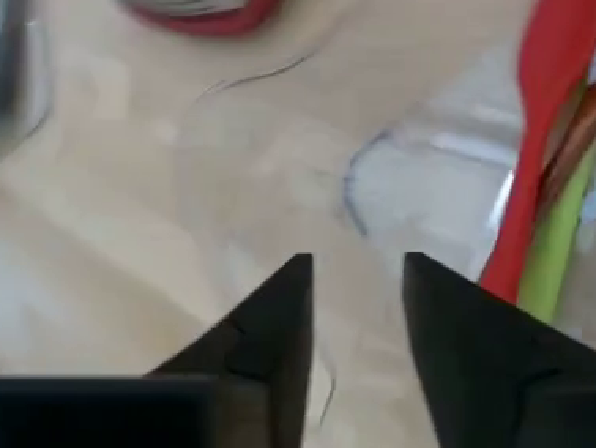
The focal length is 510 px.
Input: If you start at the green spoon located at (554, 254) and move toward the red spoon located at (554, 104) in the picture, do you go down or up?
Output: up
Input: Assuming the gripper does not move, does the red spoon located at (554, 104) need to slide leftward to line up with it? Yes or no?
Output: yes
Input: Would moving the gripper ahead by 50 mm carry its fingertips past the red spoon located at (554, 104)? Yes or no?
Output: no
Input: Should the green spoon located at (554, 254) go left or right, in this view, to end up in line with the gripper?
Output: left
